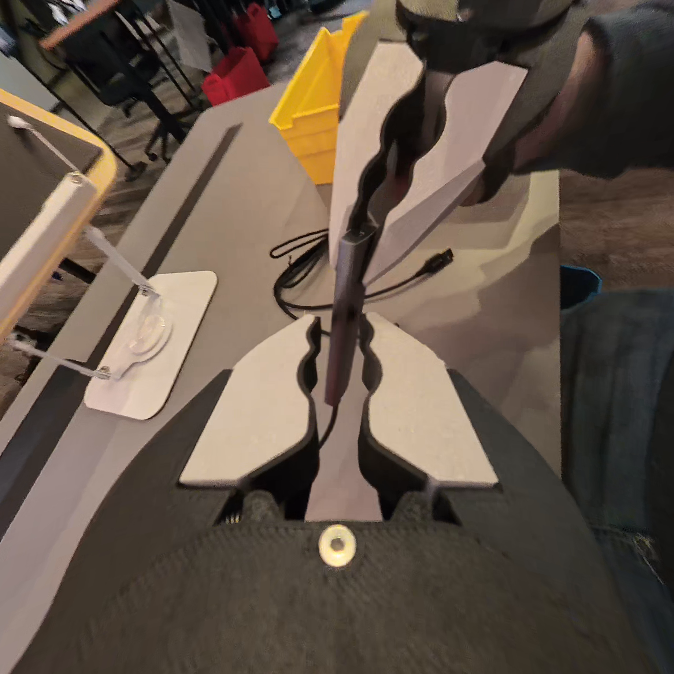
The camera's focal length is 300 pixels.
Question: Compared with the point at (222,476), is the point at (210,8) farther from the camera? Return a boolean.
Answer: true

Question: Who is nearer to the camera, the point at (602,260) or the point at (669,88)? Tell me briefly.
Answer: The point at (669,88) is closer to the camera.

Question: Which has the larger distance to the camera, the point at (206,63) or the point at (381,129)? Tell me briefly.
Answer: The point at (206,63), it's more distant.

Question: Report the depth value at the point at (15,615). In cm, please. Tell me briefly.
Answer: It's about 31.2 centimeters away.

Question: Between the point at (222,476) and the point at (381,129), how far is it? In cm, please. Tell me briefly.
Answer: About 13.8 centimeters.

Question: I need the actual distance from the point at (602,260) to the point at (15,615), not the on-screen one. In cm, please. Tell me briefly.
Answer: I get 145.8 centimeters.

